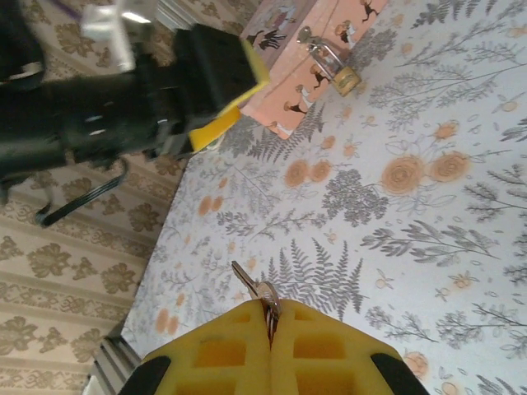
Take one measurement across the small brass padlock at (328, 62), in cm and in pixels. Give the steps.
Real size ≈ 9.6 cm
Edges: (299, 32), (353, 88)
Size in pixels = √((353 − 299)² + (88 − 32)²) = 78 px
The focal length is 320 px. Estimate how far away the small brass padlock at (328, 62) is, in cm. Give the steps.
Depth = focal length × real size / size in pixels = 320 × 9.6 / 78 = 39.4 cm
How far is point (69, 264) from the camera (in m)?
0.64
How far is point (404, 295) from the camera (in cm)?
25.9
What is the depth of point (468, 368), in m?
0.21
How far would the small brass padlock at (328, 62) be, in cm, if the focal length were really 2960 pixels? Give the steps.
Depth = focal length × real size / size in pixels = 2960 × 9.6 / 78 = 364.3 cm
